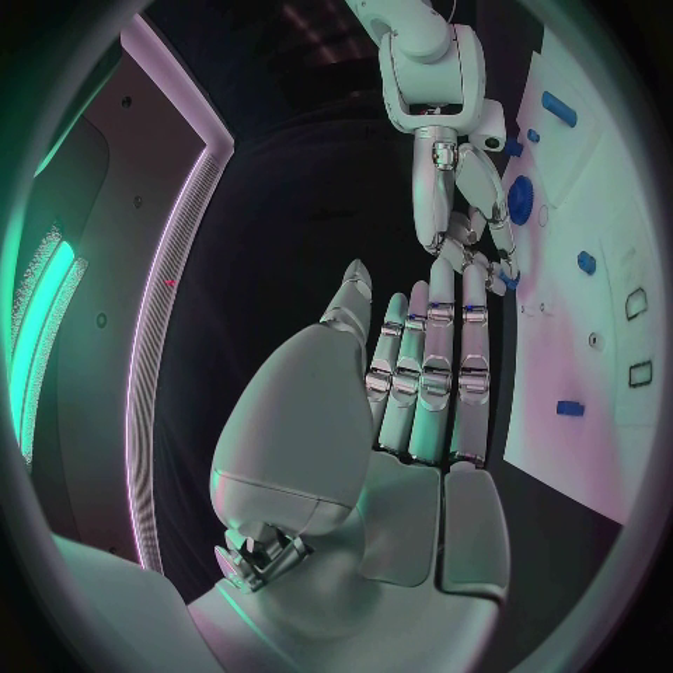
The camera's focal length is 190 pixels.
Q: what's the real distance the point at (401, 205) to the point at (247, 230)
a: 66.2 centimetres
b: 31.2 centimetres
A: a
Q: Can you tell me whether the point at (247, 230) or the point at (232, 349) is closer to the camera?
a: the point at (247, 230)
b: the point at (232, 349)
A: b
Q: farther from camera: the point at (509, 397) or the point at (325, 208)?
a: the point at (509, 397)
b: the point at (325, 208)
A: b
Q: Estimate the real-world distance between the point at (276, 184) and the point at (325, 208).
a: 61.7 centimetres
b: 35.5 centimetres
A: b
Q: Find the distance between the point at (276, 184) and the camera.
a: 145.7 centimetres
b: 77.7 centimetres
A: b
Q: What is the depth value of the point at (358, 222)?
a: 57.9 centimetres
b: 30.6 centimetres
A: a
